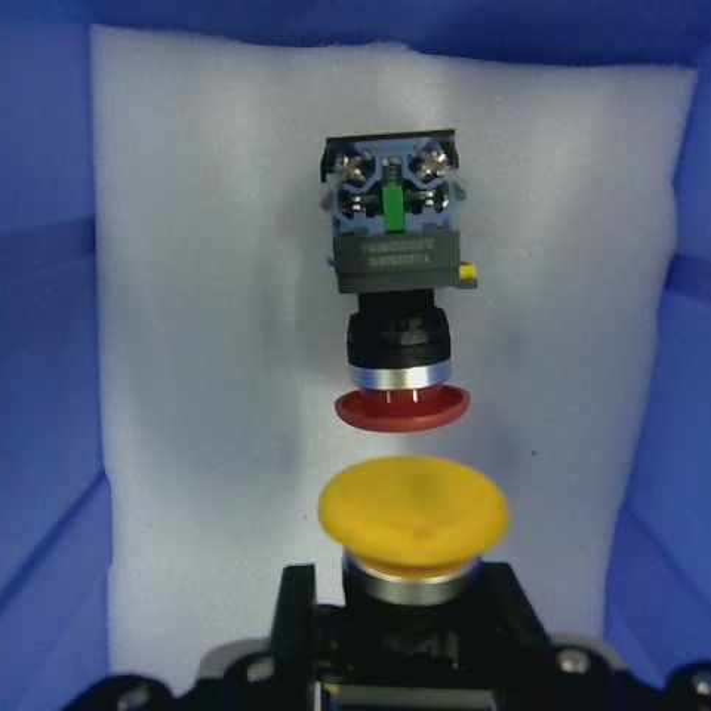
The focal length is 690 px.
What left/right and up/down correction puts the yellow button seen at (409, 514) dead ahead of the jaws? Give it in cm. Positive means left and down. (-0.2, -2.7)
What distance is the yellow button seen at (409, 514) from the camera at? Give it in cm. 14.2
